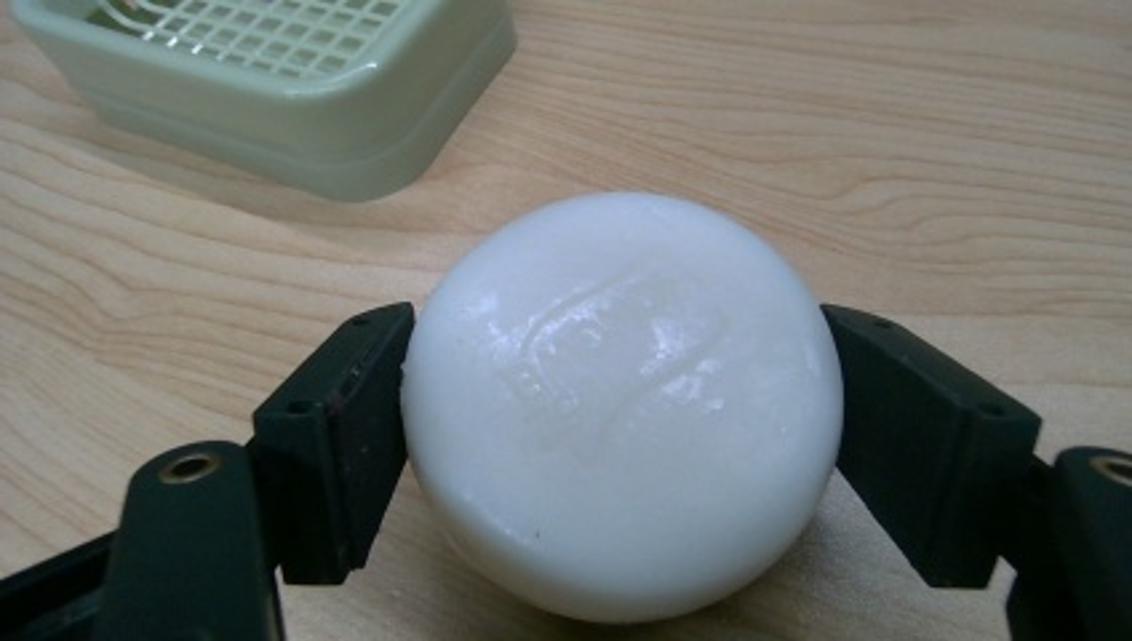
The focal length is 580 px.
the round white soap bar width across	5.5 cm.
the soap dish camera distance	12.8 cm.
the round white soap bar depth estimate	6.9 cm.
